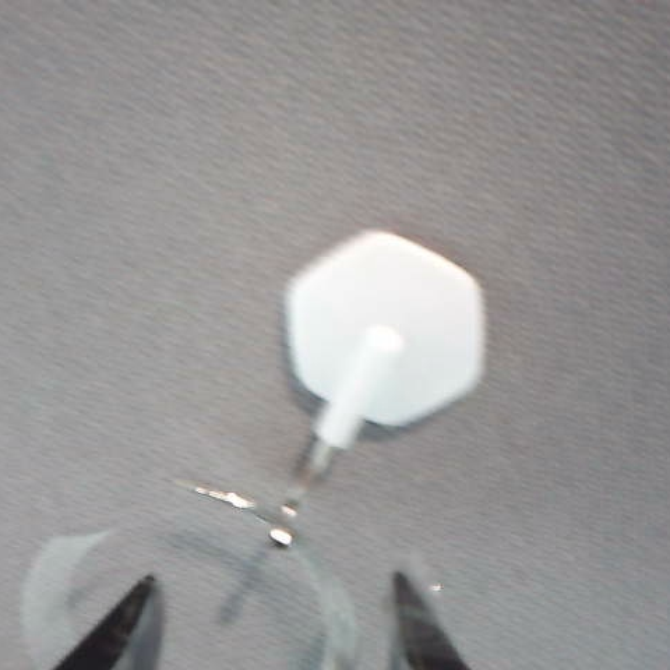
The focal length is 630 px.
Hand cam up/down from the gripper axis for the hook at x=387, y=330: Up.
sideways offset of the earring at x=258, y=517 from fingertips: Left: 7 mm.
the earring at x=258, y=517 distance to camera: 124 mm.
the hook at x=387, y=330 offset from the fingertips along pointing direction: 27 mm.
